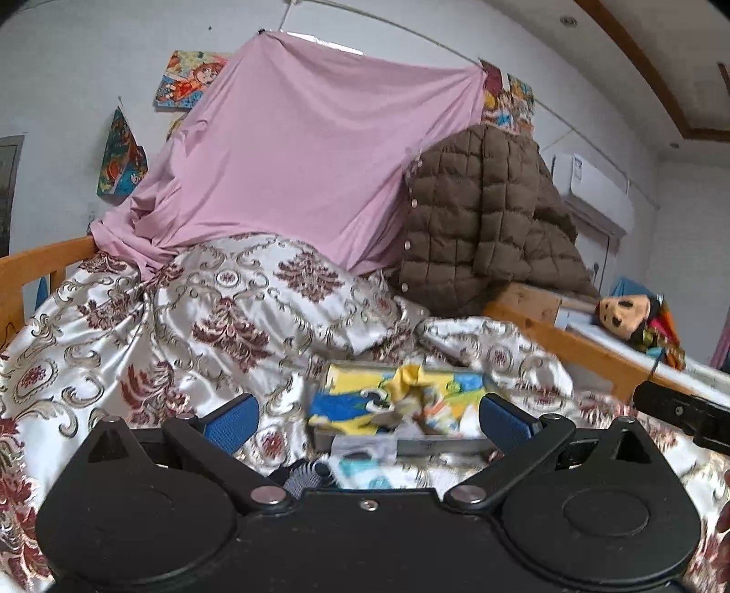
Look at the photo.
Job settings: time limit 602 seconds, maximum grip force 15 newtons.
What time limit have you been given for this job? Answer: The time limit is 602 seconds.
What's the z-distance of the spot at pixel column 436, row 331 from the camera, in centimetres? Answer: 92.0
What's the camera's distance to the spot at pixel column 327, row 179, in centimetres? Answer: 114.1
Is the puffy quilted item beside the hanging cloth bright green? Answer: No, it's brown.
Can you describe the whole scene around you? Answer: You are in a bedroom with white walls, facing a wooden-framed bed covered in a pale satin spread with dark red floral patterns. A shallow container with yellow and blue fabric sits on the bed, and a pink sheet and a brown quilted item are behind it. Colorful pictures and a white air conditioner are on the walls.
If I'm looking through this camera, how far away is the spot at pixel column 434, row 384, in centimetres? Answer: 51.0
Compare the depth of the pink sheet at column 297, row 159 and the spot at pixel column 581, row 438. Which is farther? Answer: pink sheet at column 297, row 159
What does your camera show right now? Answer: A black two-jaw gripper with blue pads faces a patterned satin bedspread holding a shallow box of colorful cloth, with a pink sheet and a brown quilted item behind it.
